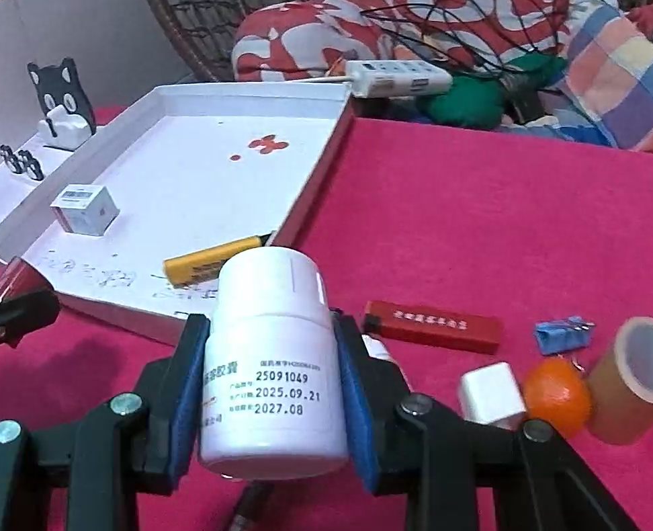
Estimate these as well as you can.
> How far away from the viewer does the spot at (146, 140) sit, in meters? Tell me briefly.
Depth: 0.429 m.
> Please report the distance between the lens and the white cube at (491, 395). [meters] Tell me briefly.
Close to 0.176 m.
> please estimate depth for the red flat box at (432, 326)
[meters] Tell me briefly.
I'd say 0.223 m.
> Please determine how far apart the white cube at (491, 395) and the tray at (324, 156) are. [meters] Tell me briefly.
Roughly 0.219 m in a straight line.
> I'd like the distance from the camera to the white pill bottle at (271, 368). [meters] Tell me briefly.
It's 0.087 m away.
